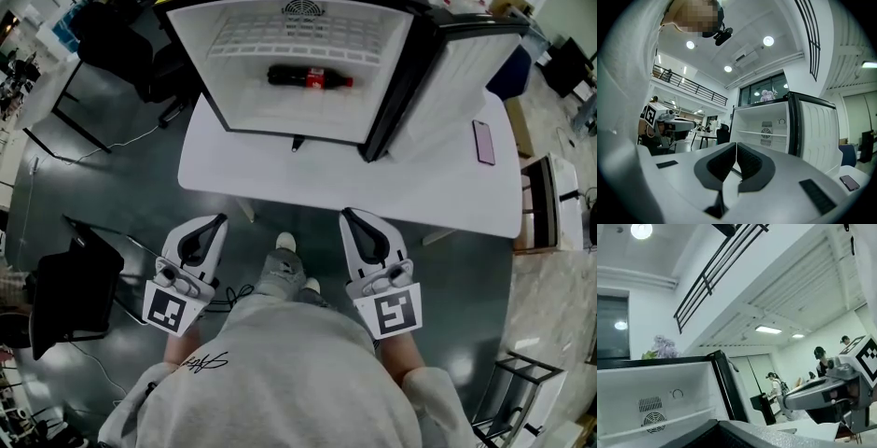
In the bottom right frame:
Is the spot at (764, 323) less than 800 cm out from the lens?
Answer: Yes.
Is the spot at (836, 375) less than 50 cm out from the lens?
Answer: Yes.
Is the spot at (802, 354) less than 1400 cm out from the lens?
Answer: Yes.
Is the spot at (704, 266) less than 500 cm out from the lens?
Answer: Yes.
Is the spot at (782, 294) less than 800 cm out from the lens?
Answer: Yes.
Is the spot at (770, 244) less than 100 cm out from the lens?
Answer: No.
